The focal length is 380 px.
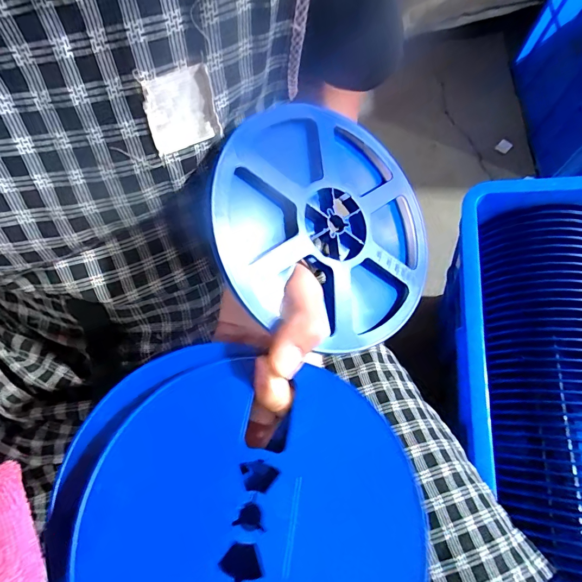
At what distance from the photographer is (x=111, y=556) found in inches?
7.33

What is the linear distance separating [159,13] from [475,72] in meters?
1.201

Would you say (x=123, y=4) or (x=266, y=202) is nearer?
(x=123, y=4)

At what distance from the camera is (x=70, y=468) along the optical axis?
0.722ft

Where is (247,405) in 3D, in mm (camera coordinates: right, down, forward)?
(-25, 67, 223)

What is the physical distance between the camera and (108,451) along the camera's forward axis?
0.210 m

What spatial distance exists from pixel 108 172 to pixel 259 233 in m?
0.095

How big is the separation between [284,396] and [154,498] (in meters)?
0.086

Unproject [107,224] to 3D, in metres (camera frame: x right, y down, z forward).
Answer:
(-0.119, -0.043, 0.246)

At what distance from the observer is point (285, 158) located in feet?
0.831

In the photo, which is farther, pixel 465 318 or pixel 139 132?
pixel 465 318

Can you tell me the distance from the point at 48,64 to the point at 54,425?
0.973 ft

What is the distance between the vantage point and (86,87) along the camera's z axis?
0.194 m

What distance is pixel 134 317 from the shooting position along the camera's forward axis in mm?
326

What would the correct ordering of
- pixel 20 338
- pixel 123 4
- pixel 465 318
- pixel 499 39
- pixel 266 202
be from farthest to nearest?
pixel 499 39
pixel 465 318
pixel 20 338
pixel 266 202
pixel 123 4

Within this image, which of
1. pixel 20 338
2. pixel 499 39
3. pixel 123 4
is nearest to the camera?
pixel 123 4

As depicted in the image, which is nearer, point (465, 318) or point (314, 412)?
point (314, 412)

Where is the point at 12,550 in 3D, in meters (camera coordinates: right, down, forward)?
(-0.109, 0.101, 0.148)

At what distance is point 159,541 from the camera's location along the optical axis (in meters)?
0.191

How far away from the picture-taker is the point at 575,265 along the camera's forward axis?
18.30 inches

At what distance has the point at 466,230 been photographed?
19.10 inches

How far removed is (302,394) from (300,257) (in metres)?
0.088

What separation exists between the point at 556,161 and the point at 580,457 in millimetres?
859
